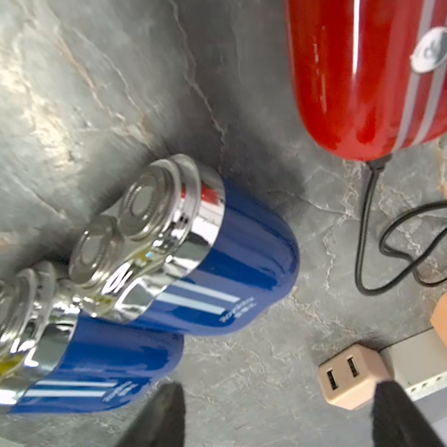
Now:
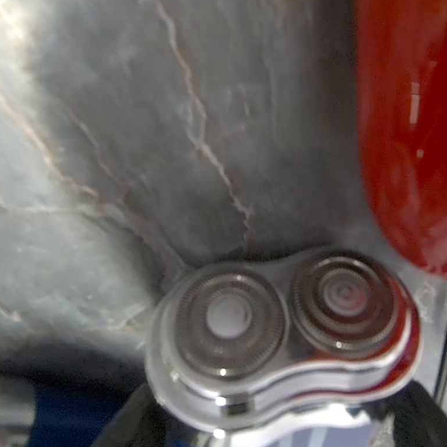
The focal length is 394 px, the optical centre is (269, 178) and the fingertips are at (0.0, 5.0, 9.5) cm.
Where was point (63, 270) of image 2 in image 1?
[98, 177]
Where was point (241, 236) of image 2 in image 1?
[219, 149]
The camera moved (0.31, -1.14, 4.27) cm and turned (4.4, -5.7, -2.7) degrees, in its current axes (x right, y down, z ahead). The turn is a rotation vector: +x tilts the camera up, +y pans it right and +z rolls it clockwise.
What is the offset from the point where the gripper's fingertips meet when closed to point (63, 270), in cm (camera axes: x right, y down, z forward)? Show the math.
Match in image 1: (98, 177)
Lens distortion: small
Without the rotation = (98, 177) rotated by (-4.4, 5.7, 2.7) degrees = (142, 200)
Shift in x = 142 − 63 = 79 px
Pixels from centre = 142 − 269 = -127 px
Depth = (focal length × move right − pixels from centre × move ahead) / shift = (394 × 0.31 − (-127) × 4.27) / 79 = (122.14 − (-542.29)) / 79 = 664.43 / 79 = 8.4 cm
Right of the camera ≈ -4.4 cm
Down from the camera ≈ 1.8 cm
From the fingertips = (right, down, depth) − fingertips = (-4.4, 1.8, 8.4) − (0.0, 5.0, 9.5) = (-4.4, -3.2, -1.1) cm
If I closed now, would that point be between the fingertips? no
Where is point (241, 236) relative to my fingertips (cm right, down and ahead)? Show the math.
Match in image 1: (219, 149)
Lens distortion: small, but non-square pixels can throw off triangulation
Depth by eye ≈ 8.9 cm
Right of the camera = (x − centre x) × depth / focal length = (241 − 269) × 8.9 / 394 = -0.6 cm
Down from the camera = (y − centre y) × depth / focal length = (236 − 178) × 8.9 / 394 = 1.3 cm
From the fingertips = (right, down, depth) − fingertips = (-0.6, 1.3, 8.9) − (0.0, 5.0, 9.5) = (-0.6, -3.7, -0.6) cm
If I closed now, would that point be between the fingertips? no
